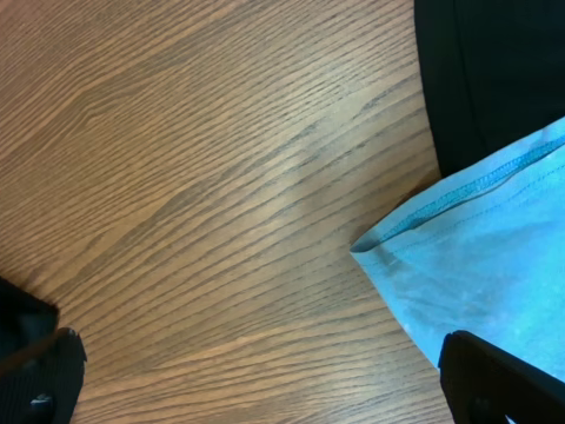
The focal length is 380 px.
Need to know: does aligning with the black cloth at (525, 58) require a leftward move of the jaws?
no
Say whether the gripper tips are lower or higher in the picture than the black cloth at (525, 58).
lower
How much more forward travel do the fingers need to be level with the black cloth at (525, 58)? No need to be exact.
approx. 15 cm
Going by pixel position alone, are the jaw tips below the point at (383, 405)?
no
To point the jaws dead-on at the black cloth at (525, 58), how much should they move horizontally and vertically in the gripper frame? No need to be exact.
14 cm right; 6 cm up
